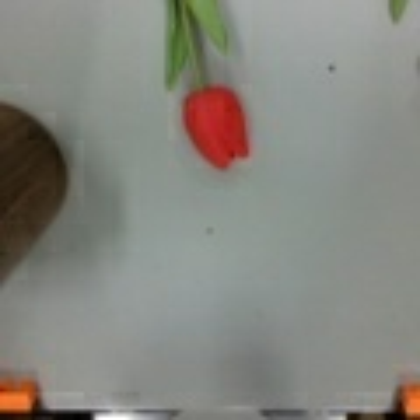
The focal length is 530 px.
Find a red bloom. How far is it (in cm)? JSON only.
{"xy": [215, 117], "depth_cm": 28.5}
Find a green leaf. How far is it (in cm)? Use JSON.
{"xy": [208, 12], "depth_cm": 26.2}
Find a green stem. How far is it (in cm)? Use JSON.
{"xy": [194, 54], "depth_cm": 28.4}
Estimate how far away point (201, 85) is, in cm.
28.7
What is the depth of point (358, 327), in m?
0.361
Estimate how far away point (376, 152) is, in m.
0.317
